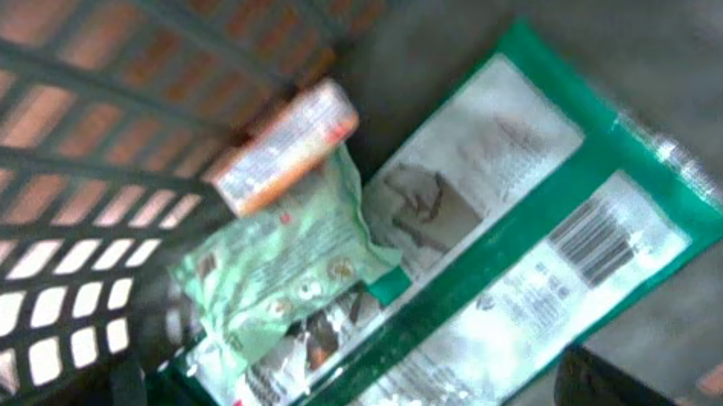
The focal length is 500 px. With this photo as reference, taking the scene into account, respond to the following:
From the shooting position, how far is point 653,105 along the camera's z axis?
0.247m

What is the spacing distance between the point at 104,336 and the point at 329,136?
0.175 meters

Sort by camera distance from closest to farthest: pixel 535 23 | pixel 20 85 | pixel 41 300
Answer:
pixel 20 85 → pixel 41 300 → pixel 535 23

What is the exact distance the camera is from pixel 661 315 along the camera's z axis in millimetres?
241

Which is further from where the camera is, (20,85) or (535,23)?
(535,23)

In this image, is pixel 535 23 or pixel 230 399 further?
pixel 230 399

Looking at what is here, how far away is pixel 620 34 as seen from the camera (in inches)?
9.84

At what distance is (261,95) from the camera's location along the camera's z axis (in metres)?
0.242

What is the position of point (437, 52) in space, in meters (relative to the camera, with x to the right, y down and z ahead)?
(0.041, -0.081, 0.268)

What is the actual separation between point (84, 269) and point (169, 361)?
0.081 metres

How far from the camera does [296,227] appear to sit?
0.251 m

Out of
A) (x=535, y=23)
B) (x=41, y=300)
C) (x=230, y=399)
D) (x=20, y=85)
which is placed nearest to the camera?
(x=20, y=85)

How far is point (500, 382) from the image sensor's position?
0.822ft

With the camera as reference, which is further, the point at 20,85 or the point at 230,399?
the point at 230,399

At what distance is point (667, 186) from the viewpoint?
0.239 meters

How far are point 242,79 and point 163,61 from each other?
4.6cm

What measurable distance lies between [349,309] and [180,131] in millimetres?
124

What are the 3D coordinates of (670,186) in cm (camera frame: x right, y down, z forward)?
(14.9, -0.8, 23.9)

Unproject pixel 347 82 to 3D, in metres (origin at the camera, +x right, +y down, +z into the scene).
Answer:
(-0.008, -0.067, 0.276)

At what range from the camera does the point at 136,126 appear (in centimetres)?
19.8

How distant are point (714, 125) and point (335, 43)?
190mm

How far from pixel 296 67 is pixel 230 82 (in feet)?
0.127

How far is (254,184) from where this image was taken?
0.791 feet
